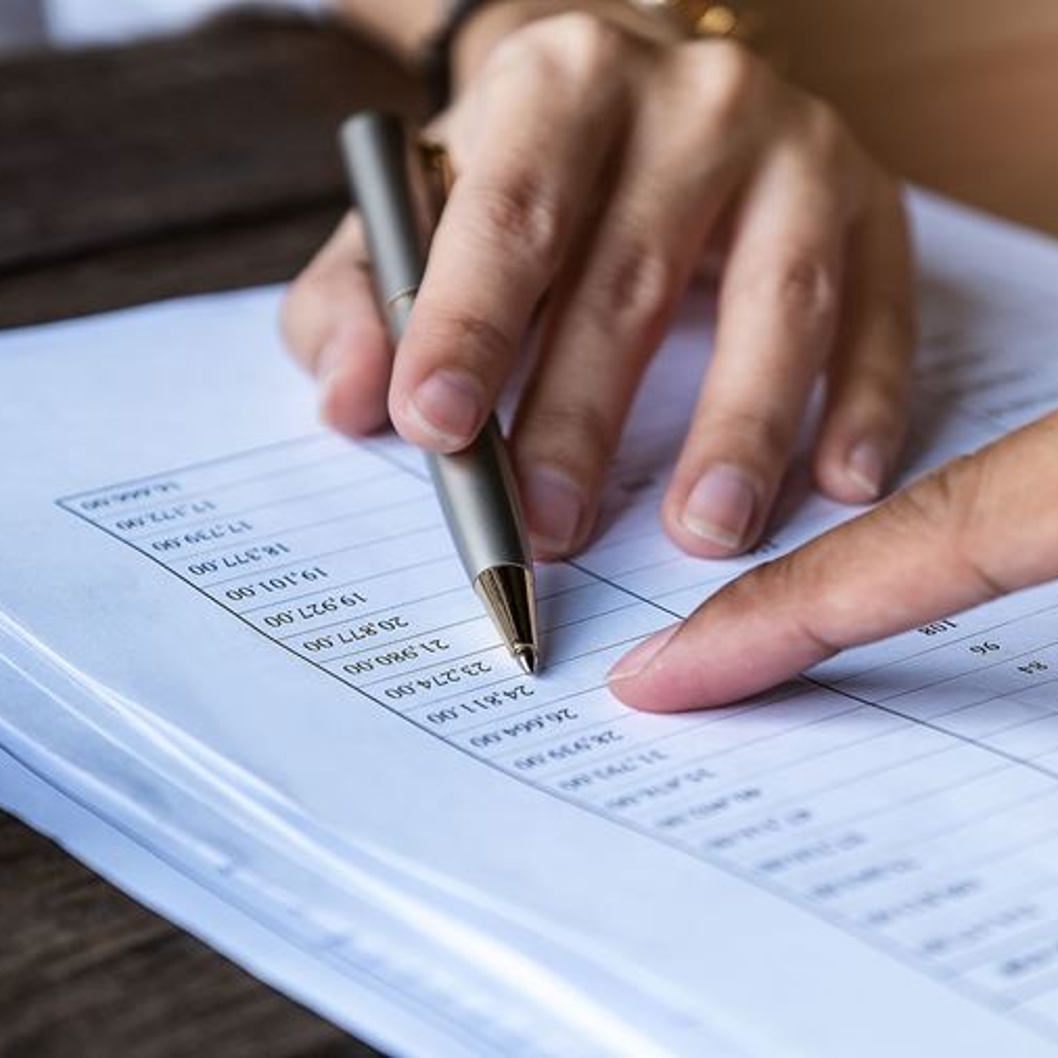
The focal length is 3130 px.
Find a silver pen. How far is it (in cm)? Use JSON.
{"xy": [488, 454], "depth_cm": 65.5}
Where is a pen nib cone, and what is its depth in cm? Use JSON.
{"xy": [513, 609], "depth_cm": 60.5}
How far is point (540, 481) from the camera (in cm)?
66.1
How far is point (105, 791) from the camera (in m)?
0.558
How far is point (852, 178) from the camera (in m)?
0.778
